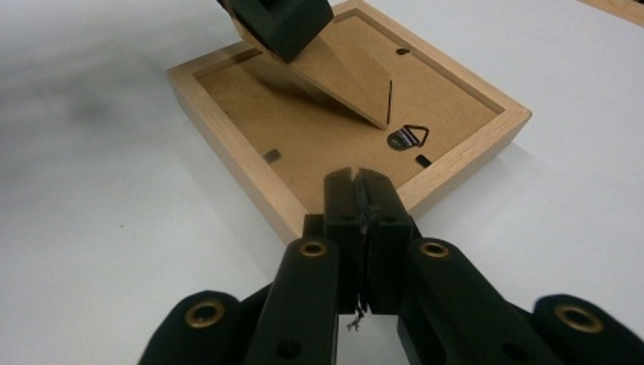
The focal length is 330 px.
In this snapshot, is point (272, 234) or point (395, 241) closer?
point (395, 241)

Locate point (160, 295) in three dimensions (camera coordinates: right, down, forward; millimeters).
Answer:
(-61, 42, 124)

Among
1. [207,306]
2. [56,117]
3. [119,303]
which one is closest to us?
[207,306]

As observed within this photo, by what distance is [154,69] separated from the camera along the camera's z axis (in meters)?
0.196

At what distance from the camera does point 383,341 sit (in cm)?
12.0

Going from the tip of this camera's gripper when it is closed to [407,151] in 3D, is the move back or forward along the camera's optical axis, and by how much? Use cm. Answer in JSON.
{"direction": "forward", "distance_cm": 2.5}

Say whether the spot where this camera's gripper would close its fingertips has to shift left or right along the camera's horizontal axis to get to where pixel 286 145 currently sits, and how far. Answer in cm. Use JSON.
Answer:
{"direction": "left", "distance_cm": 2.3}

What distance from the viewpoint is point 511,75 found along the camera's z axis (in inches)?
8.21

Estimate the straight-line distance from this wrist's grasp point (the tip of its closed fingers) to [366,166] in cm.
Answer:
2.4

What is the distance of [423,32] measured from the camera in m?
0.230

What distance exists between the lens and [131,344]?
0.114 m

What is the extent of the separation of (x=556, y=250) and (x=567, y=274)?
0.011 meters

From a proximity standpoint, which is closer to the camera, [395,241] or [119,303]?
[395,241]

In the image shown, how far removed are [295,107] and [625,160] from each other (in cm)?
17.5

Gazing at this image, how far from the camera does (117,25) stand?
0.718 ft

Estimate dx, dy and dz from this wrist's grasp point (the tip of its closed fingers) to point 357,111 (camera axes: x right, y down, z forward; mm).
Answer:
(6, -38, 24)

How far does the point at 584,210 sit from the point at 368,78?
11.9 centimetres

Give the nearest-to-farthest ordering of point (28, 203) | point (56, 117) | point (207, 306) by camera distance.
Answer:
1. point (207, 306)
2. point (28, 203)
3. point (56, 117)

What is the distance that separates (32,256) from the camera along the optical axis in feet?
0.425

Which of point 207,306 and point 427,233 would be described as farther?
point 427,233

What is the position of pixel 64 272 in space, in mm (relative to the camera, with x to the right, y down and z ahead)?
(-99, 35, 127)

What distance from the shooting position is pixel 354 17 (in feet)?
0.612

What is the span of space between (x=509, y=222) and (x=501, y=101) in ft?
0.180

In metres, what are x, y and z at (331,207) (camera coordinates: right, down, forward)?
(0.003, 0.006, 0.081)

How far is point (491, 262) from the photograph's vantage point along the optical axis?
0.137 m

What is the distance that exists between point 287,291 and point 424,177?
7.4 centimetres

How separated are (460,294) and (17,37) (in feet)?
0.927
